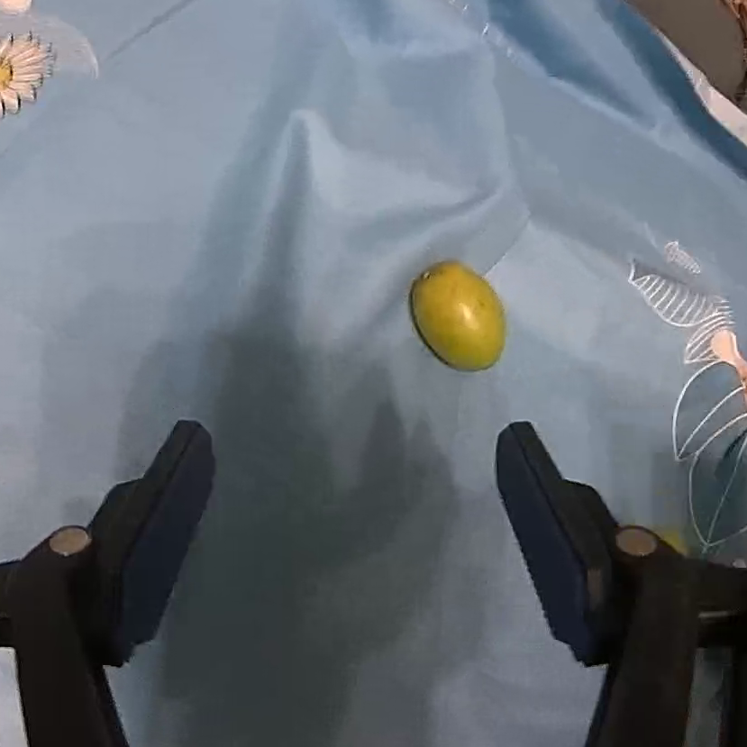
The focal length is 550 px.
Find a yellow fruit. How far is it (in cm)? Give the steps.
Location: (459, 314)
Opposite edges: (424, 271), (495, 362)
Apparent size = sqrt((495 - 424)^2 + (362 - 271)^2) = 115 px
Actual size ≈ 4.6 cm
Distance = focal length * actual size / apparent size = 550 * 4.6 / 115 = 22.0 cm
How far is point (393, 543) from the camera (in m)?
0.172
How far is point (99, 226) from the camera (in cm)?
19.1
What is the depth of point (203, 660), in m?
0.126
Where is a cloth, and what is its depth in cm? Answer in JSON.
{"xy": [108, 168], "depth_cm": 20.7}
